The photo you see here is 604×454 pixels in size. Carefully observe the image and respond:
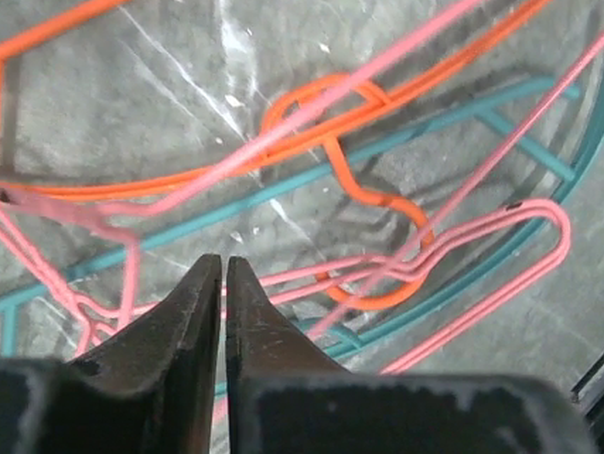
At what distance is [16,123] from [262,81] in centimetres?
11.9

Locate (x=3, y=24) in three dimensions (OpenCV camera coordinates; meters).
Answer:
(-0.135, -0.092, 0.234)

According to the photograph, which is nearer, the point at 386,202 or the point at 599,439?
the point at 386,202

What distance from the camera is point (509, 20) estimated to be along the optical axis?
250 millimetres

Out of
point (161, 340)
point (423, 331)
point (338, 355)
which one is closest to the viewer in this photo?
point (161, 340)

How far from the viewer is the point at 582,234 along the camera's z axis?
30.3 centimetres

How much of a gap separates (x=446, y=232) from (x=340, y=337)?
75mm

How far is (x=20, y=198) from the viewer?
0.254m

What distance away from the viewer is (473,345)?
1.038ft

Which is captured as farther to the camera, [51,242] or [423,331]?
[423,331]

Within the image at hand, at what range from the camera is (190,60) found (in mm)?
250

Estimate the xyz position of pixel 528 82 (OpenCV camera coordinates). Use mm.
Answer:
(103, -66, 262)

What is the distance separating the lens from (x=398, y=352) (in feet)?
1.023

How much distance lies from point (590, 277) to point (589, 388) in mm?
74

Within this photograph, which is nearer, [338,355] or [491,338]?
[338,355]

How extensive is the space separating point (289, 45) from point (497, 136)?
112mm

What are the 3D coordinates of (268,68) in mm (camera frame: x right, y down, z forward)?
(-16, -74, 256)

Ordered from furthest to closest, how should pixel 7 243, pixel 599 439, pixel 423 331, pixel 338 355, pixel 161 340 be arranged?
pixel 599 439 > pixel 423 331 > pixel 338 355 > pixel 7 243 > pixel 161 340

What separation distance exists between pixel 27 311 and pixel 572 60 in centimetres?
29.9

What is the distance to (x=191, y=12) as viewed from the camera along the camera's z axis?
9.58 inches

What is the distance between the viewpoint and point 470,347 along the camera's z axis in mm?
316

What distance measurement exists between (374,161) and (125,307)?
5.67 inches

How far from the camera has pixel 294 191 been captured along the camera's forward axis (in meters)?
0.276
